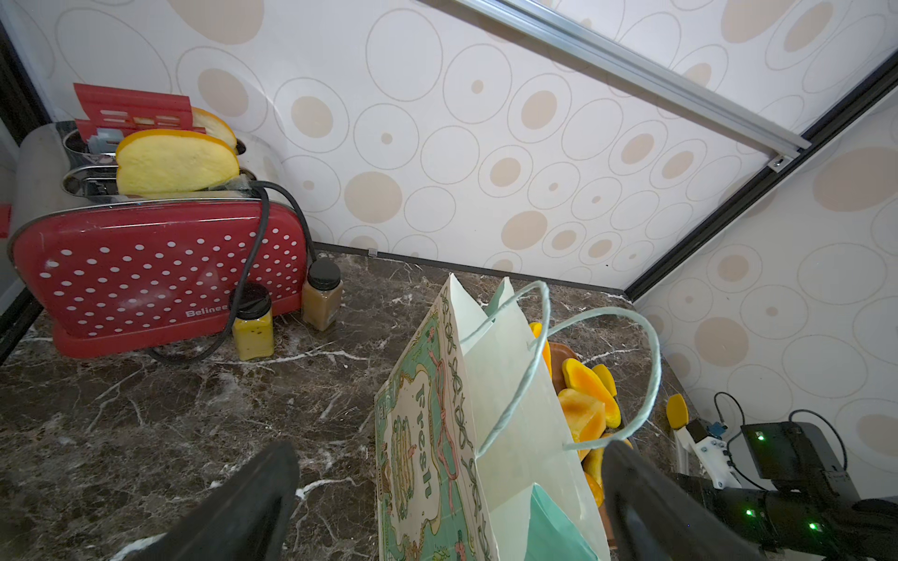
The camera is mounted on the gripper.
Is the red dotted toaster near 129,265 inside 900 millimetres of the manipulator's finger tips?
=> Yep.
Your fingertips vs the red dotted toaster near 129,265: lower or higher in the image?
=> Lower.
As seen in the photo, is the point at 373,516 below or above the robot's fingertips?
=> Below.
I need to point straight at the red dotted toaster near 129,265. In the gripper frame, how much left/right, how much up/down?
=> Left: 310 millimetres, down: 39 millimetres.
